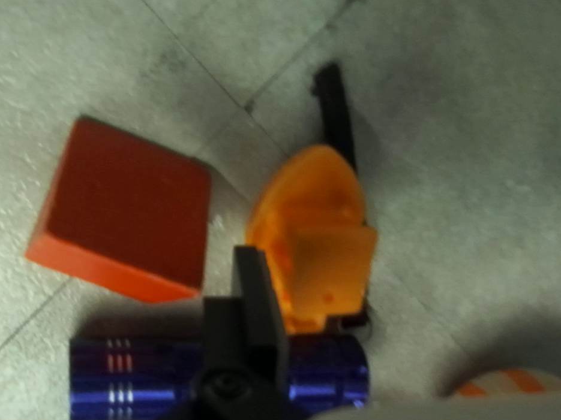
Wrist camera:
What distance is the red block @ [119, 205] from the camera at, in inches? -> It's about 5.9 inches away.
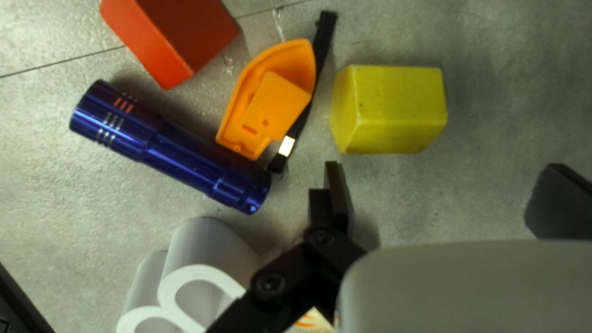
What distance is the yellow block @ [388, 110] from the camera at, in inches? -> It's about 5.5 inches away.
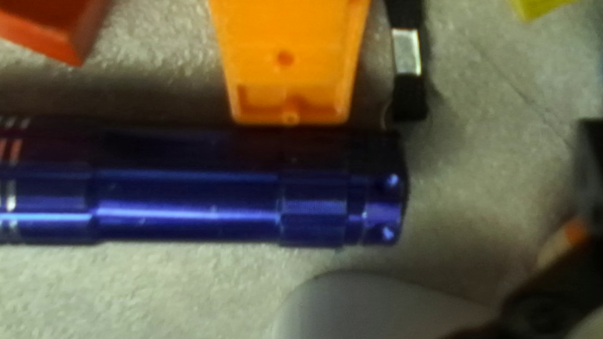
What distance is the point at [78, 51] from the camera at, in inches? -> It's about 5.4 inches away.
